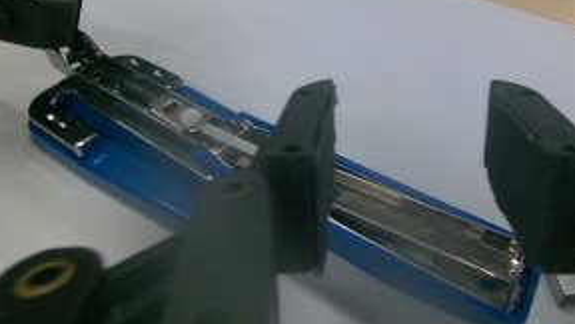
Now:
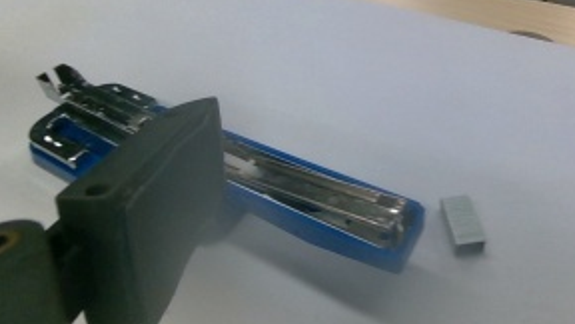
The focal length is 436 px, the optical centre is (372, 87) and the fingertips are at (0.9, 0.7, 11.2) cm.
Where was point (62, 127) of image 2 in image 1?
[69, 103]
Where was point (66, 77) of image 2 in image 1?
[77, 43]
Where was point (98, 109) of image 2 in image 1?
[113, 85]
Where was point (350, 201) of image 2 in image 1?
[445, 235]
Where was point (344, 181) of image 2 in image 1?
[434, 206]
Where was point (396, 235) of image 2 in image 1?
[508, 289]
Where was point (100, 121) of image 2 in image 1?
[115, 100]
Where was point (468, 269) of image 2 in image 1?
out of view
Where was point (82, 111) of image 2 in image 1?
[94, 86]
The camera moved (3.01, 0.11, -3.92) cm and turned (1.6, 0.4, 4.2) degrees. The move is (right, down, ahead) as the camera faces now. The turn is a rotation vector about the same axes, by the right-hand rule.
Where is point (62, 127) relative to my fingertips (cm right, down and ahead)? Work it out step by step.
Match in image 1: (69, 103)
Lens distortion: small
With the camera's turn undone = (69, 103) rotated by (-1.6, -0.4, -4.2) degrees = (66, 138)
Parallax in y = 138 − 127 = 11 px
Pixels from centre = 138 − 87 = 51 px
Depth = (focal length × move down − pixels from centre × move ahead) / parallax = (436 × 0.11 − 51 × (-3.92)) / 11 = (47.96 − (-199.92)) / 11 = 247.88 / 11 = 22.5 cm
Right of the camera ≈ -16.2 cm
Down from the camera ≈ 2.1 cm
From the fingertips = (right, down, depth) − fingertips = (-16.2, 2.1, 22.5) − (0.9, 0.7, 11.2) = (-17.1, 1.4, 11.3) cm
Would the fingertips close on that exact spot? no
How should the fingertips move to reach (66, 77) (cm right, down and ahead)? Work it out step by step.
Match in image 1: (77, 43)
Lens distortion: small
With the camera's turn undone = (77, 43) rotated by (-1.6, -0.4, -4.2) degrees = (71, 77)
Parallax in x = 71 − 66 = 5 px, too small to triangulate
Estimated depth ≈ 22.6 cm
Right of the camera = (x − centre x) × depth / focal length = (66 − 372) × 22.6 / 436 = -15.9 cm
Down from the camera = (y − centre y) × depth / focal length = (77 − 87) × 22.6 / 436 = -0.5 cm
From the fingertips = (right, down, depth) − fingertips = (-15.9, -0.5, 22.6) − (0.9, 0.7, 11.2) = (-16.8, -1.2, 11.4) cm
Would the fingertips close on that exact spot? no
